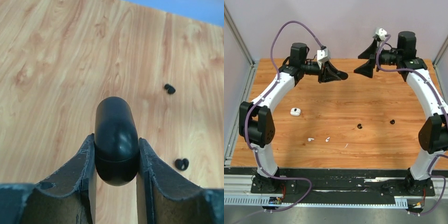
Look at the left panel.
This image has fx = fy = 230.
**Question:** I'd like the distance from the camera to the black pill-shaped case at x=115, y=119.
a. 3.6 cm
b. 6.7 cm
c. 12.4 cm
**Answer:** c. 12.4 cm

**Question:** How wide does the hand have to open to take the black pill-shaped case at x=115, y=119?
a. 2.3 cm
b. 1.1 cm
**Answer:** a. 2.3 cm

